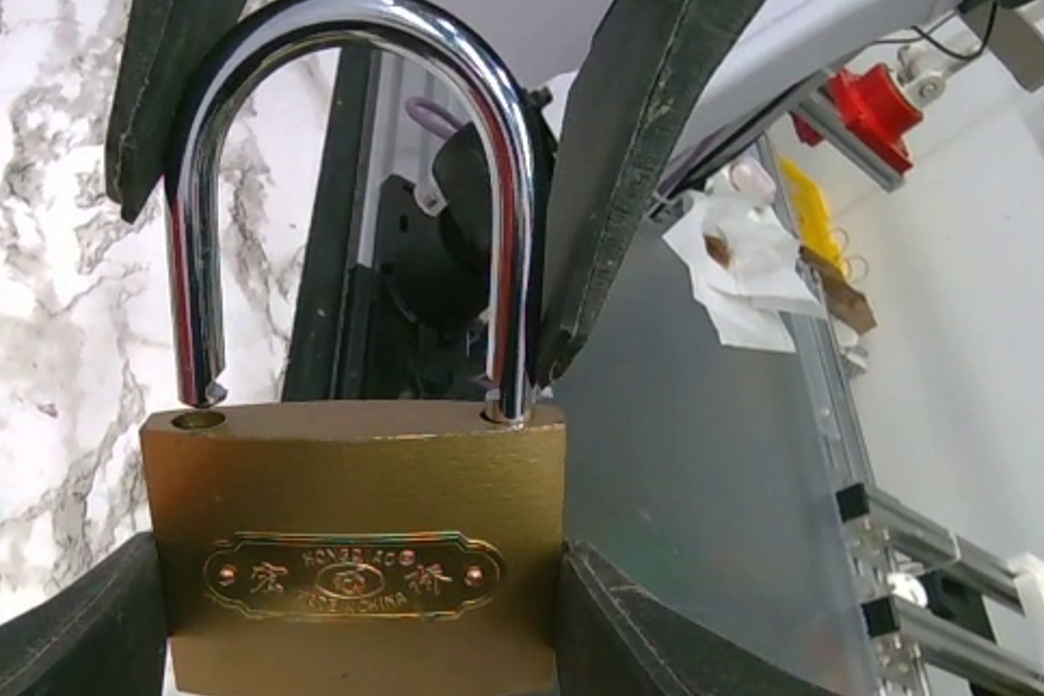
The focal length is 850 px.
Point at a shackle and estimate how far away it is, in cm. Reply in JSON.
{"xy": [323, 18], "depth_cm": 11.5}
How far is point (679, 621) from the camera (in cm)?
10.3
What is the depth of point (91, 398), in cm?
39.1
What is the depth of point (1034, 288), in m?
1.852
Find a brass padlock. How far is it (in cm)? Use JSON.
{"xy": [362, 550], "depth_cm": 13.3}
